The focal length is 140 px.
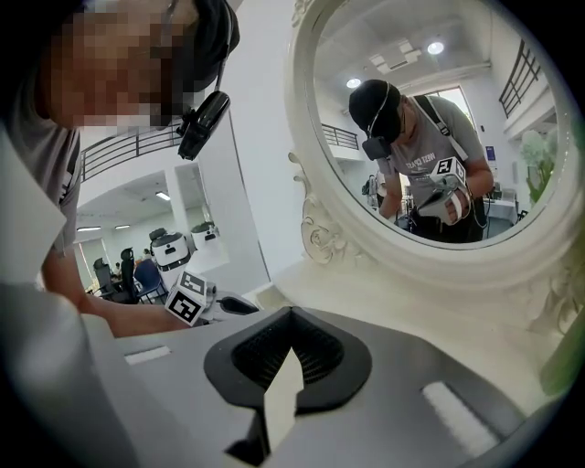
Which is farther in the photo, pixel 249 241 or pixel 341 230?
pixel 249 241

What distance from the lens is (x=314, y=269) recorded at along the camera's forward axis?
0.396 meters

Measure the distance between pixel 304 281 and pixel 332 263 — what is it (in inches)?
3.37

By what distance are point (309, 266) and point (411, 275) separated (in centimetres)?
27.7

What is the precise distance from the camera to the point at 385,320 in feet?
0.630

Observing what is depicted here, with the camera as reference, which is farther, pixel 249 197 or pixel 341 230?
pixel 249 197

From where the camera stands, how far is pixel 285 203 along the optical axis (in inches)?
20.93

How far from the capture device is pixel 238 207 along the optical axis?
3.065 feet

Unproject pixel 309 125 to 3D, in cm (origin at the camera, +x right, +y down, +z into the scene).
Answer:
(3.6, -25.5, 27.1)

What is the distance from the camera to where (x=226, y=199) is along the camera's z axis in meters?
0.883

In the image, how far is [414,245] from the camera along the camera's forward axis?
180 mm

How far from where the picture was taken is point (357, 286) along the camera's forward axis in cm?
28.5

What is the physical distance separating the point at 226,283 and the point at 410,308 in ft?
3.499

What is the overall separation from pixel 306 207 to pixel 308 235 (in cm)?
8.1

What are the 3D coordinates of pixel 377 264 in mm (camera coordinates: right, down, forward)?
(165, 57, 245)

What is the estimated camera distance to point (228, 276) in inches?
37.24

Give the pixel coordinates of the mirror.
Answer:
(438, 119)

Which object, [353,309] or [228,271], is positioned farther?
[228,271]
